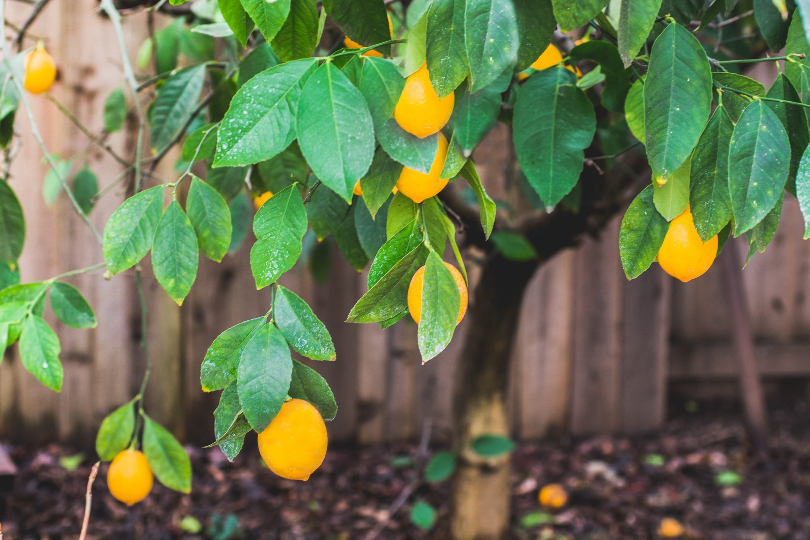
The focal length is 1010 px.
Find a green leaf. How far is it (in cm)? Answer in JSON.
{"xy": [675, 99], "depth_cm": 78.8}
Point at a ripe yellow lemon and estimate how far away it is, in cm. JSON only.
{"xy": [294, 440], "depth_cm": 82.2}
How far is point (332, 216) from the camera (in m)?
1.002
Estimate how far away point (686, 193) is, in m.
0.827
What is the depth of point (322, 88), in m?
0.764
